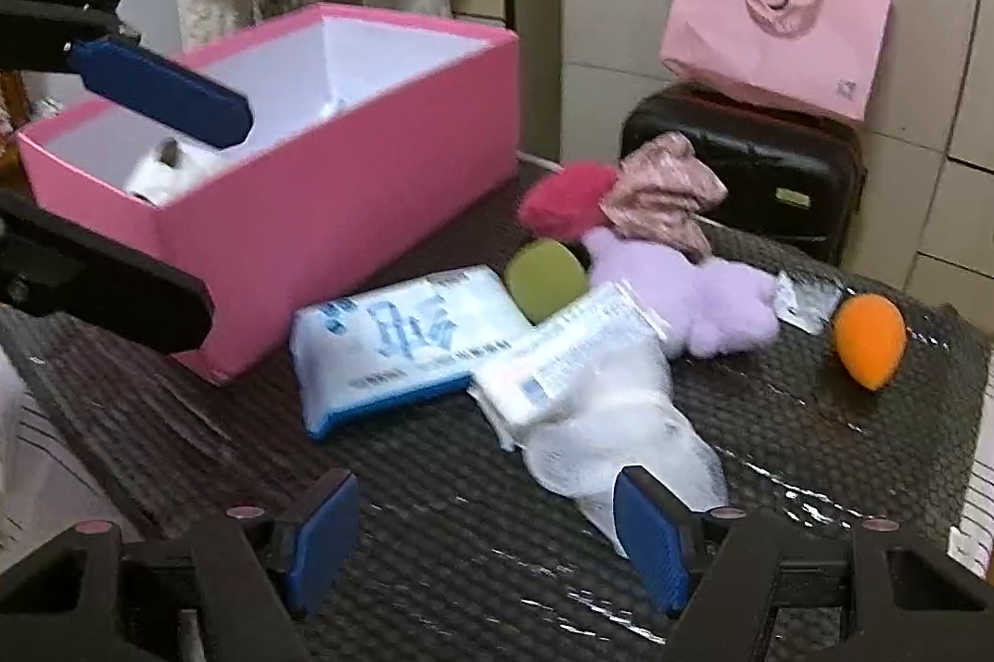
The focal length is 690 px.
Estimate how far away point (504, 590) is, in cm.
25.2
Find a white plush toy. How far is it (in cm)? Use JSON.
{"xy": [170, 169], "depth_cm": 39.3}
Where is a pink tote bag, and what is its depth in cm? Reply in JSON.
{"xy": [777, 11], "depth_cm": 83.4}
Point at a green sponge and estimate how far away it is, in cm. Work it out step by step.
Location: (545, 280)
Edges: (511, 298), (575, 256)
Apparent size = √((575 − 511)² + (298 − 256)²) = 77 px
Actual size ≈ 4.0 cm
Depth = focal length × actual size / apparent size = 690 × 4.0 / 77 = 35.8 cm
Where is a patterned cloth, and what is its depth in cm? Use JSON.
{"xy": [666, 187], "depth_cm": 36.8}
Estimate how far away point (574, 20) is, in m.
1.129
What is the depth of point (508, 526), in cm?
27.6
